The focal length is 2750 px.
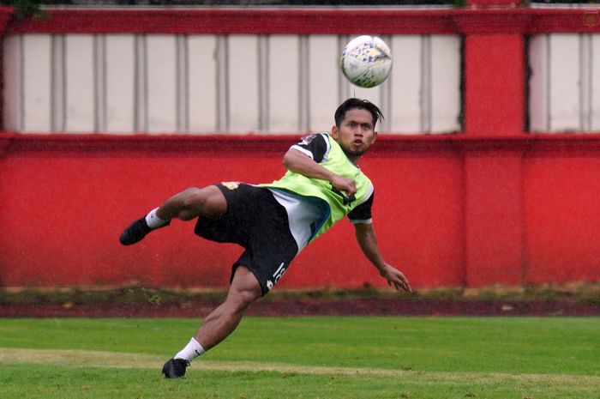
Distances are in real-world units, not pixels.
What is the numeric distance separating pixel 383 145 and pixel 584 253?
11.3 feet

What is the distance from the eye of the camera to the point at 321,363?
24.6 meters

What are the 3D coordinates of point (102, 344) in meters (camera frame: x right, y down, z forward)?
(-2.07, 1.52, 28.83)

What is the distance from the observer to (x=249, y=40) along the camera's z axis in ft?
137

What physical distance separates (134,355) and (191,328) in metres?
6.46

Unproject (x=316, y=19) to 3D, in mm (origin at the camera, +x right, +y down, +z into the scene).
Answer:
(251, -2700, 41312)

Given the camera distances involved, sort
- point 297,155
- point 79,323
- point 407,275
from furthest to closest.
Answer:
point 407,275 > point 79,323 > point 297,155

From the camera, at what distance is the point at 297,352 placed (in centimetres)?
2703

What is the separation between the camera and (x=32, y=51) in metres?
41.7

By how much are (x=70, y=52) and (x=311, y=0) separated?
3.74 meters

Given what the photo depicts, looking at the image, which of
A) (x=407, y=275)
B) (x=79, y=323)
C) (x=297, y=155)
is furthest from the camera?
(x=407, y=275)

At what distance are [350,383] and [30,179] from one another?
77.4 ft

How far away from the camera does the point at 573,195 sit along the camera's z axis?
41625mm

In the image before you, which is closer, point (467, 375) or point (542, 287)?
point (467, 375)

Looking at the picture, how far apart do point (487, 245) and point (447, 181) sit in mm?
1147

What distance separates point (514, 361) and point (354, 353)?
7.21 ft

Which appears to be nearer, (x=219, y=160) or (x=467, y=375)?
(x=467, y=375)

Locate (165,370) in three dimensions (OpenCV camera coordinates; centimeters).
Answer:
(-92, 116, 1873)

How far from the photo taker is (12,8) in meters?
40.7

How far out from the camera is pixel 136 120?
41875 mm

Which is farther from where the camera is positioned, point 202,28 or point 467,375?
point 202,28

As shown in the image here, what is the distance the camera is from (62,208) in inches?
1649

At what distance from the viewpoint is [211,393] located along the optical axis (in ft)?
56.1
